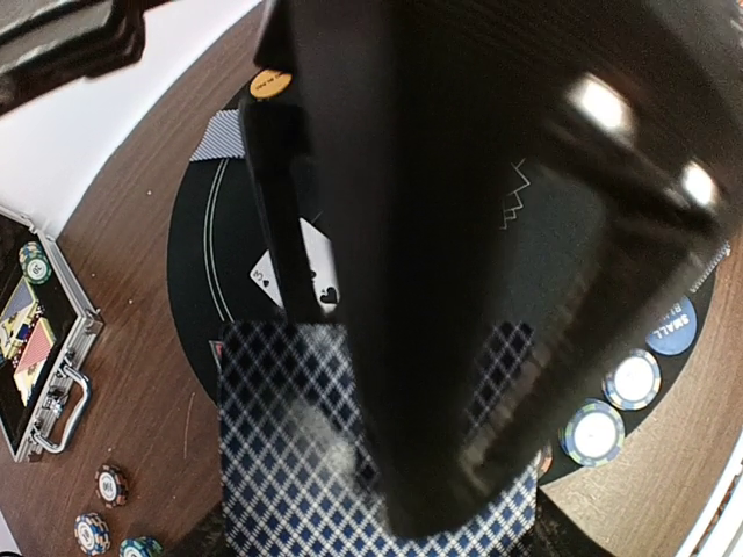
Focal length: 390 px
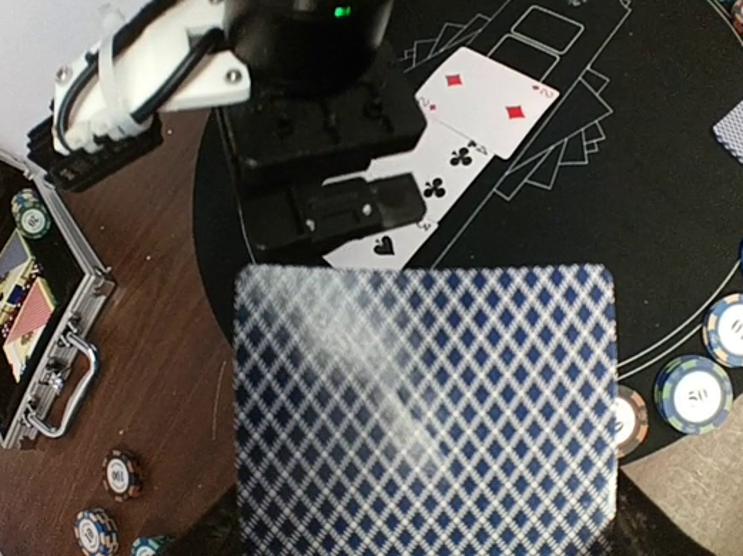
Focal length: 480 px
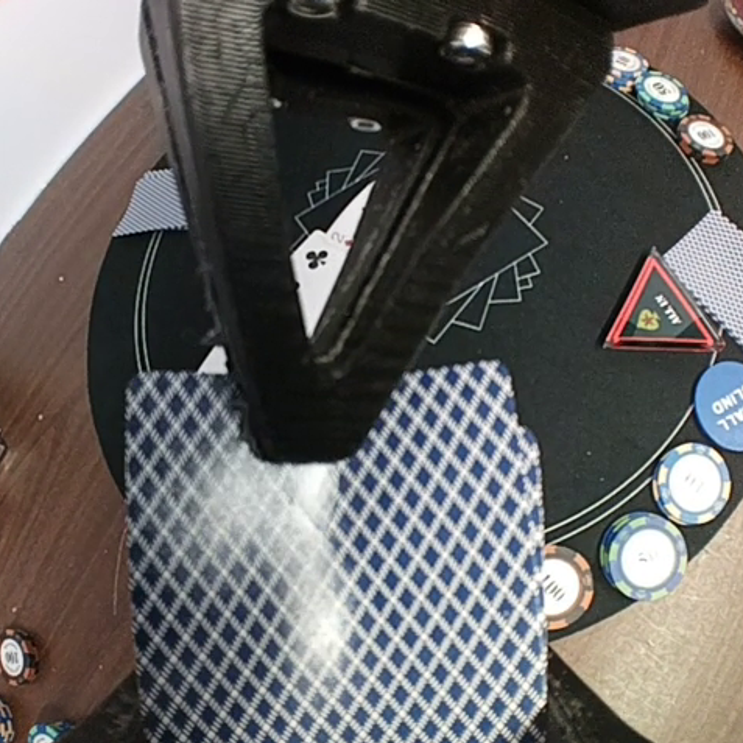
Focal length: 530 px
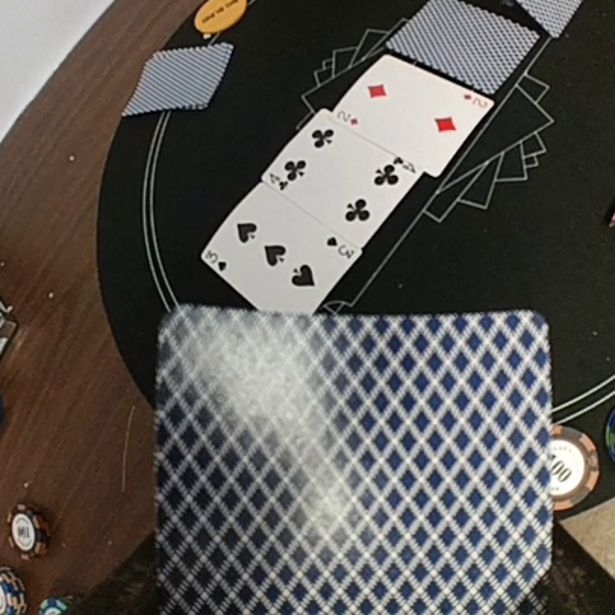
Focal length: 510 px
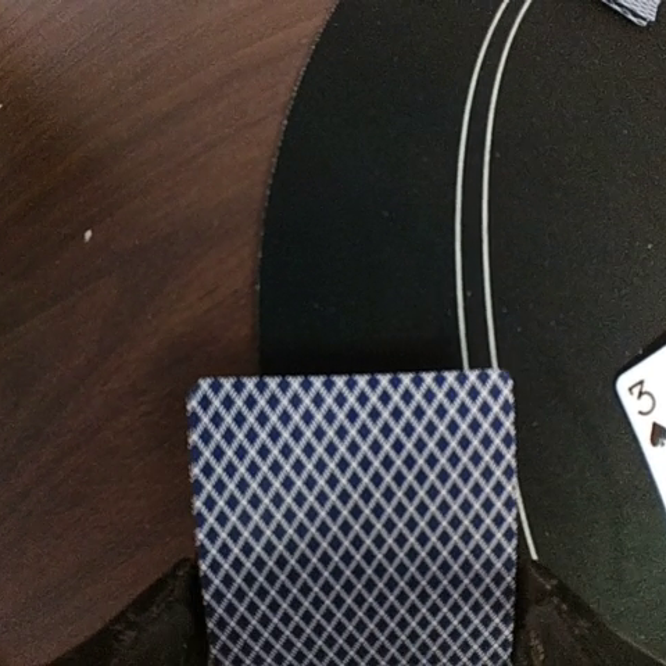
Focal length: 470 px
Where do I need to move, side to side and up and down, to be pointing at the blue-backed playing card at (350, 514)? 2 millimeters left, 25 millimeters up.
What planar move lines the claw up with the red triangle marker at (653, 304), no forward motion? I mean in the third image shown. 163 millimeters right, 26 millimeters up.
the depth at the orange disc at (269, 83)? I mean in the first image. 362 millimeters.
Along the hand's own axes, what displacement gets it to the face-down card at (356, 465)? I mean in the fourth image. 1 millimeter left, 32 millimeters up, 12 millimeters back.
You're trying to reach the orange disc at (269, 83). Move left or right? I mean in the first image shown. Left.
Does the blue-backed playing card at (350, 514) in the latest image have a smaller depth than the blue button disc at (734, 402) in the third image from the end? Yes.
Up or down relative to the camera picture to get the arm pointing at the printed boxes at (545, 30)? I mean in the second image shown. Up.
